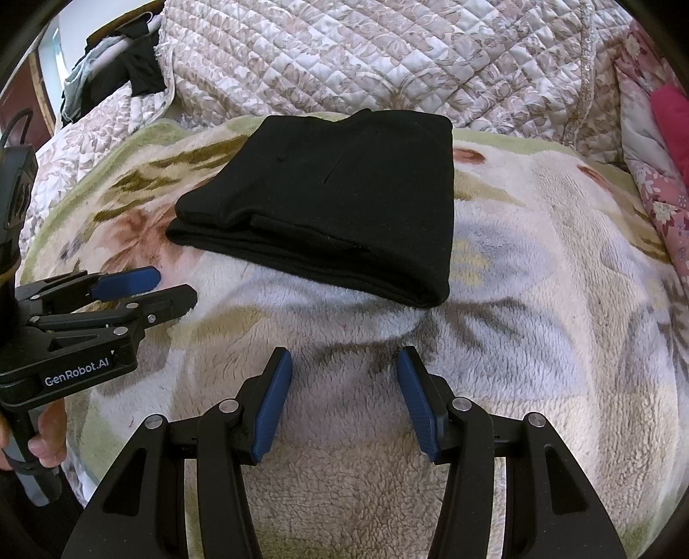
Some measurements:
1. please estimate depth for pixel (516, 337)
I'd estimate 11.0 cm.
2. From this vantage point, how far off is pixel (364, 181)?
Around 14.9 cm.
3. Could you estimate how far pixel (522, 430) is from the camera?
Roughly 6.0 cm from the viewpoint.
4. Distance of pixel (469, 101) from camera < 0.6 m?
Yes.
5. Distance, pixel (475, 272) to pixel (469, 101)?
That's roughly 31.2 cm.
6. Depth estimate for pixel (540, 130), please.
Depth: 26.1 cm.
